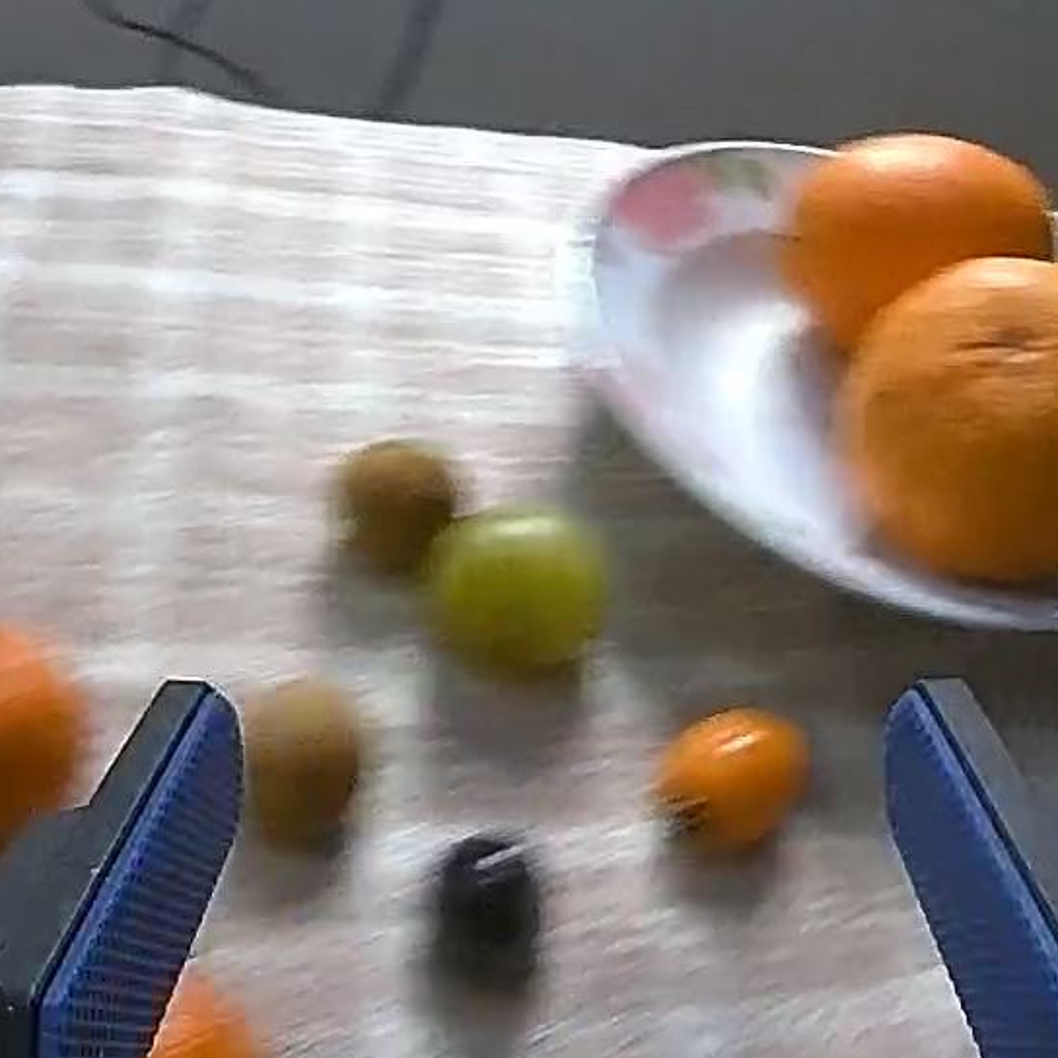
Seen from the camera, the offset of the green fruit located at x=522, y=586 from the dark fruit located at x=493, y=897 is 0.1 inches right, 1.7 inches up and 1.8 inches forward.
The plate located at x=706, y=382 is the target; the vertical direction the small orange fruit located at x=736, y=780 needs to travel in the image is up.
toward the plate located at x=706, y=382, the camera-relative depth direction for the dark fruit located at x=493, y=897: farther
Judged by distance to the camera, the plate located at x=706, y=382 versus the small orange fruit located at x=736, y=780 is farther.
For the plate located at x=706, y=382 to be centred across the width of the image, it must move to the left.
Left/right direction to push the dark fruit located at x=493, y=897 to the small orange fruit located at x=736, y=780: right.
